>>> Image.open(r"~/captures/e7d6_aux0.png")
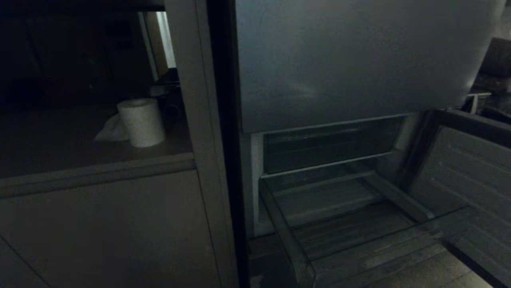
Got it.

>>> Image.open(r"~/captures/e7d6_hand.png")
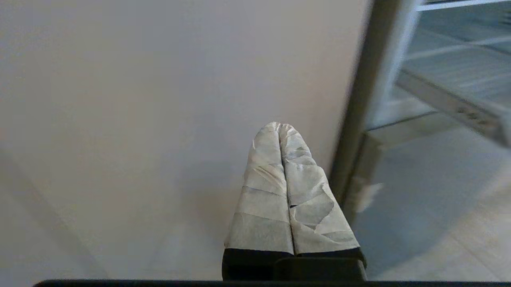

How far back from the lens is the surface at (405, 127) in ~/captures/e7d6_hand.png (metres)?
0.515
